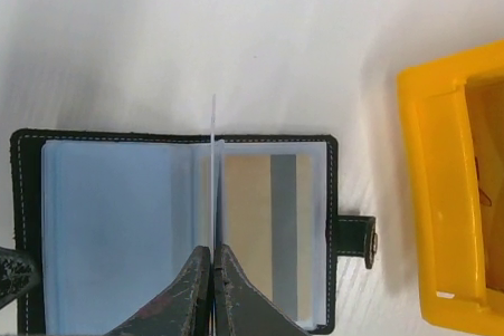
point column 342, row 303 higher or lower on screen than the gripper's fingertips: Lower.
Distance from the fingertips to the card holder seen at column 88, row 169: 3.2in.
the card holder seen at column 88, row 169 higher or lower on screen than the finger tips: Higher.
